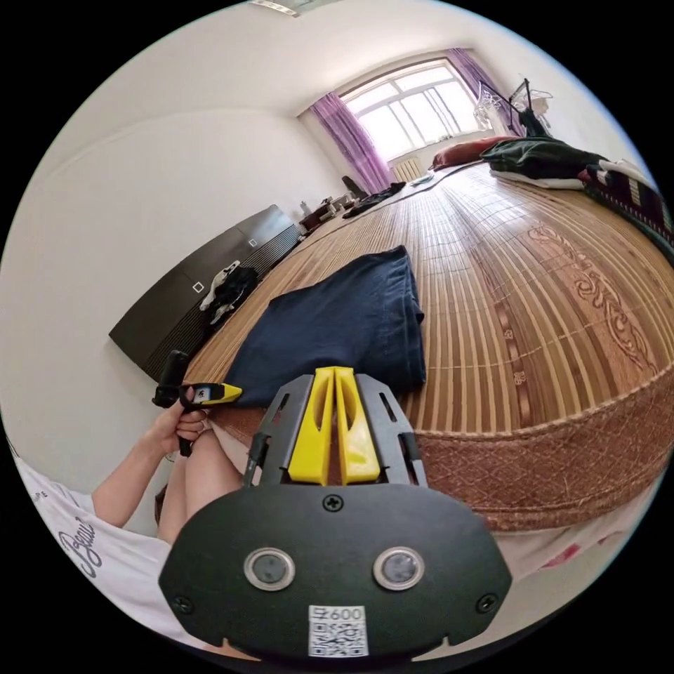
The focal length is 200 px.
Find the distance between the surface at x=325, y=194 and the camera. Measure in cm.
It's roughly 281.1 cm from the lens.
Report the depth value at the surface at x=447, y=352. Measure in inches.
Estimated at 6.9 in.
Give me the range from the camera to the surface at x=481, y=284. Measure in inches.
7.9 in.
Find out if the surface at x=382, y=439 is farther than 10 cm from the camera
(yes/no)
No.
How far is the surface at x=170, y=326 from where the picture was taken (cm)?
Approximately 115.5 cm.
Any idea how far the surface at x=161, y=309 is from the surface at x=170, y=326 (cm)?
Roughly 14.7 cm.
